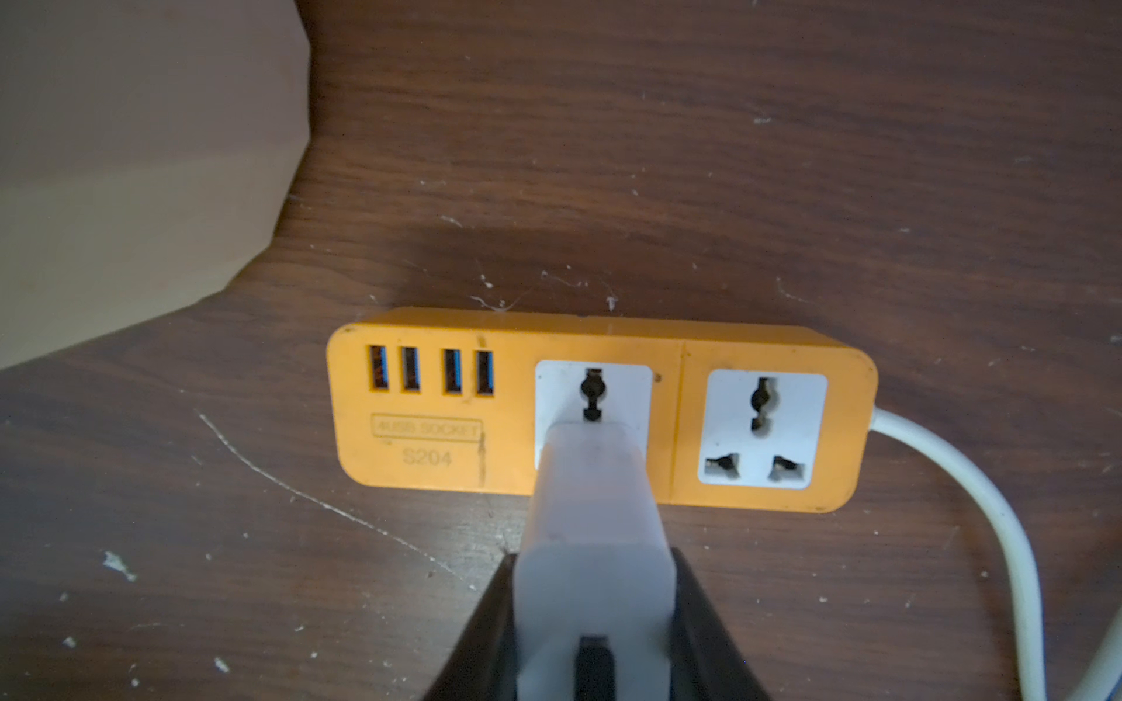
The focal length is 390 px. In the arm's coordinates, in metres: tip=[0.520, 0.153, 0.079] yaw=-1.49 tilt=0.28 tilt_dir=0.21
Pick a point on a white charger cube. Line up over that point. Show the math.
White charger cube: at (592, 516)
Where the gripper would land: (582, 577)
Gap right in the picture ~ 0.002 m
Gap up in the picture ~ 0.026 m
Picture right, in the arm's axes = (cos(yaw), sin(yaw)) = (cos(-1.49), sin(-1.49)) = (0.081, -0.997)
Picture up, in the arm's axes = (-sin(yaw), cos(yaw)) = (0.997, 0.081)
Move = gap right * picture right + gap up * picture up = 0.002 * (0.081, -0.997) + 0.026 * (0.997, 0.081) = (0.026, 0.000) m
Target = tip + move = (0.520, 0.153) + (0.026, 0.000) = (0.546, 0.153) m
Distance to move = sqrt(0.026**2 + 0.000**2) = 0.026 m
Already lined up (within 0.02 m)? 0.026 >= 0.02, so no
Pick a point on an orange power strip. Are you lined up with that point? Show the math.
Orange power strip: at (437, 448)
Where the gripper would land: (582, 577)
Gap right in the picture ~ -0.046 m
Gap up in the picture ~ 0.018 m
Picture right, in the arm's axes = (cos(yaw), sin(yaw)) = (cos(-1.49), sin(-1.49)) = (0.081, -0.997)
Picture up, in the arm's axes = (-sin(yaw), cos(yaw)) = (0.997, 0.081)
Move = gap right * picture right + gap up * picture up = -0.046 * (0.081, -0.997) + 0.018 * (0.997, 0.081) = (0.014, 0.047) m
Target = tip + move = (0.520, 0.153) + (0.014, 0.047) = (0.534, 0.200) m
Distance to move = sqrt(0.014**2 + 0.047**2) = 0.049 m
Lined up (within 0.02 m)? 0.049 >= 0.02, so no
